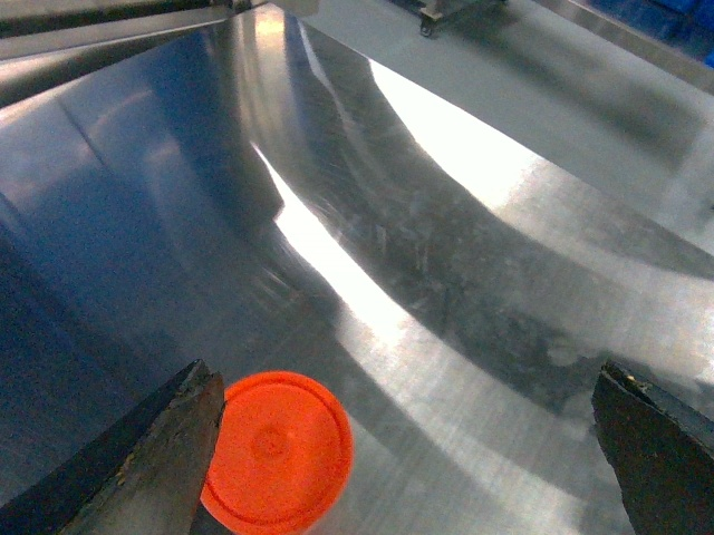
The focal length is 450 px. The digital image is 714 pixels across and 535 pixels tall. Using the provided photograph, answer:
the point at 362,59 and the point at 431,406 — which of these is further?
the point at 362,59

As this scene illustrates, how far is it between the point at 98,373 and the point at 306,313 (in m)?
0.111

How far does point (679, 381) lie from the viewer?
27.0cm

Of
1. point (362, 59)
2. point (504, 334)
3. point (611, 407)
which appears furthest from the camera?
point (362, 59)

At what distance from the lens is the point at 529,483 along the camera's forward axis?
226 mm

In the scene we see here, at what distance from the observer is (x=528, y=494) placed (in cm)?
22.2

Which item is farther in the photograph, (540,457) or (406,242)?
(406,242)

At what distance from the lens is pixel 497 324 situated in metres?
0.276

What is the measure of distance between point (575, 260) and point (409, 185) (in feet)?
0.426

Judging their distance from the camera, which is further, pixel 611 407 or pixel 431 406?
pixel 431 406

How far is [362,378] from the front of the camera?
24.5 centimetres

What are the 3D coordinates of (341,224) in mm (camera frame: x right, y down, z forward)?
(-15, -37, 307)

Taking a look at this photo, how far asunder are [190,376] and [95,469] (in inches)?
0.94

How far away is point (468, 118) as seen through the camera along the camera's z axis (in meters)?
0.401

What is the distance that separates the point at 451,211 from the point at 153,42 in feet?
0.985

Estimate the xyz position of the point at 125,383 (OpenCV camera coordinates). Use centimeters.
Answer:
(-12.1, 5.4, 22.7)

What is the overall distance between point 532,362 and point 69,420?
246 mm

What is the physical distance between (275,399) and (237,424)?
1.3cm

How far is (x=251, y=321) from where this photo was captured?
25.4cm

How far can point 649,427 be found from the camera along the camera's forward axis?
8.0 cm

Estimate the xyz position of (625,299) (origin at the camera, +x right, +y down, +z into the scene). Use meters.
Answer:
(0.176, 0.015, 0.300)

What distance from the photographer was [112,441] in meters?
0.070

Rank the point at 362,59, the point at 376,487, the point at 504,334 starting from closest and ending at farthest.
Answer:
1. the point at 376,487
2. the point at 504,334
3. the point at 362,59
